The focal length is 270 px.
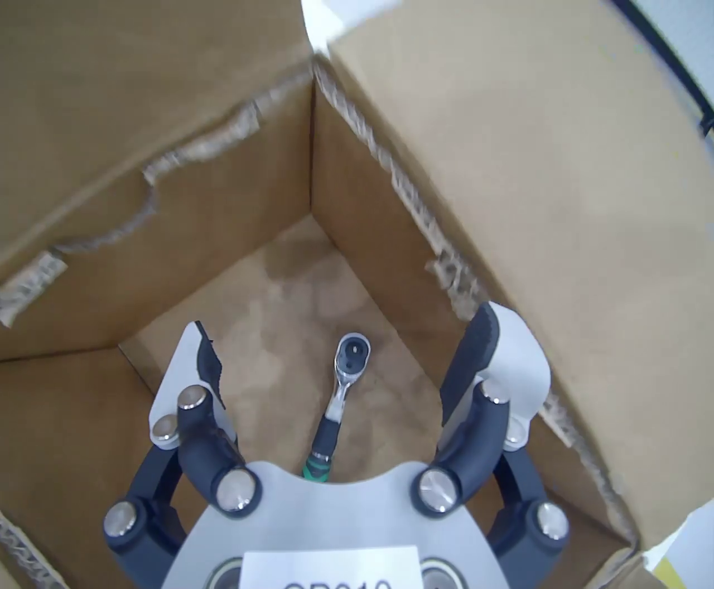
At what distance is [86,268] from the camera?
138mm

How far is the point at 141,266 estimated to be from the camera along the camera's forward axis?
0.167 metres

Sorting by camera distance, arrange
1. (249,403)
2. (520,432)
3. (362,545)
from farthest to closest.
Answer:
(249,403), (520,432), (362,545)

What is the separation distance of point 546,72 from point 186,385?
20.4 centimetres

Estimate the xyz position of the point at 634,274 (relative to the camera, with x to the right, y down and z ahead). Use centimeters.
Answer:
(13.6, -0.7, 12.2)

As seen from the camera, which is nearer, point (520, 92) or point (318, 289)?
point (520, 92)

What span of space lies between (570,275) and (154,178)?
19.7cm

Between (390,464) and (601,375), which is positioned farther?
(390,464)

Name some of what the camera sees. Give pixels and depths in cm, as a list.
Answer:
- wrench (352, 357): 24.4 cm

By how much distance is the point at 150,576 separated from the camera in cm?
5.1

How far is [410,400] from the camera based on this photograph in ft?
0.876

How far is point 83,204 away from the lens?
10.7cm

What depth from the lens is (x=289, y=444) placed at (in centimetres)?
24.7

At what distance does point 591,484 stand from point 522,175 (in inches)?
6.61

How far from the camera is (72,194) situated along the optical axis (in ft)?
0.329

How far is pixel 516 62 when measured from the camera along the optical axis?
0.121m

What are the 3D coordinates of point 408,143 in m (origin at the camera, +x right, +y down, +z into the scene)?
(0.025, -0.065, 0.120)

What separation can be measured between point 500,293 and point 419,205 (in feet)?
0.183
